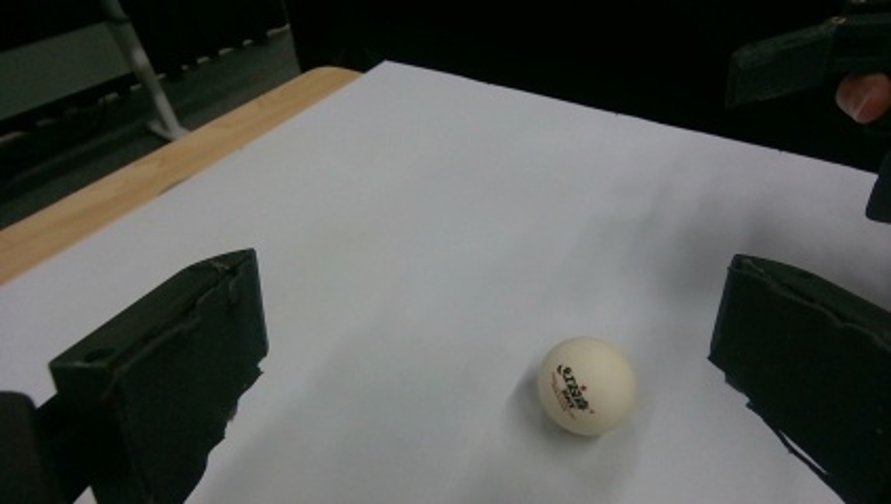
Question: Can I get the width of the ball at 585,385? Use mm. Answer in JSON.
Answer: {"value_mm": 38}

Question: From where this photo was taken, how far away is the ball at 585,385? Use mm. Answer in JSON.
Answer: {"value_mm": 175}

